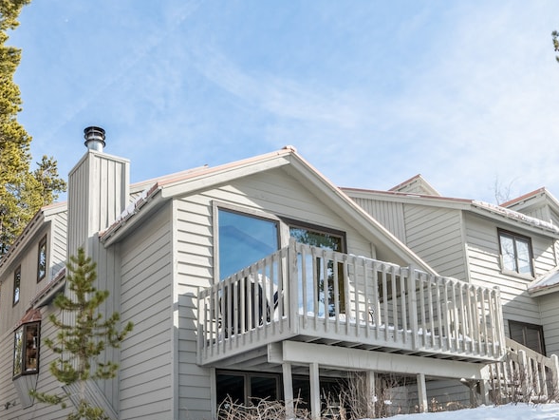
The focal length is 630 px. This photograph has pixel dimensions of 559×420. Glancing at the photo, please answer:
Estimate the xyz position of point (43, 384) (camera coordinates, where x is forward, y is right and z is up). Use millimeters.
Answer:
(14820, -5816, -4288)

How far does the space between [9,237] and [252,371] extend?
20.8m

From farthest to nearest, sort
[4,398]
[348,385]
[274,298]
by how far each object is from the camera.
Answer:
[4,398]
[348,385]
[274,298]

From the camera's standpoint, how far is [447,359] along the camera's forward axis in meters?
11.9

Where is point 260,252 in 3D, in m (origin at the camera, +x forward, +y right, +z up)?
(12.16, -0.38, -0.83)

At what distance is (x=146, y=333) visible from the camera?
11.0 metres

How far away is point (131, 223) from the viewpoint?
11377 millimetres

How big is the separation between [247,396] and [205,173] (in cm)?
402

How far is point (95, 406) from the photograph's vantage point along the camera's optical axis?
10903mm

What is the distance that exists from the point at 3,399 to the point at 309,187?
43.0ft

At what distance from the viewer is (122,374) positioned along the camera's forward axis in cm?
1157

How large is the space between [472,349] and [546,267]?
29.6 ft

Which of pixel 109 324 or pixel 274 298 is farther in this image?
pixel 274 298

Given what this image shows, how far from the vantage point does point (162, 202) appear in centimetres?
1074

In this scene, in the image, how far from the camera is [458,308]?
11876mm

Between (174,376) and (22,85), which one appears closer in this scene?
(174,376)

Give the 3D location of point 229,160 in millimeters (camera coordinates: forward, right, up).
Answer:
(11866, -960, 911)

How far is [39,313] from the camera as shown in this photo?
15.2 metres

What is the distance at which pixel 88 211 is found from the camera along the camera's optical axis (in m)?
12.5

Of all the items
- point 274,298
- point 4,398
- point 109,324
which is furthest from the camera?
point 4,398

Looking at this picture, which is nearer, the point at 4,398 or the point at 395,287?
the point at 395,287

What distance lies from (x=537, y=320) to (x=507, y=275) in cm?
170

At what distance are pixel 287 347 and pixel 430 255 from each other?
9530 millimetres
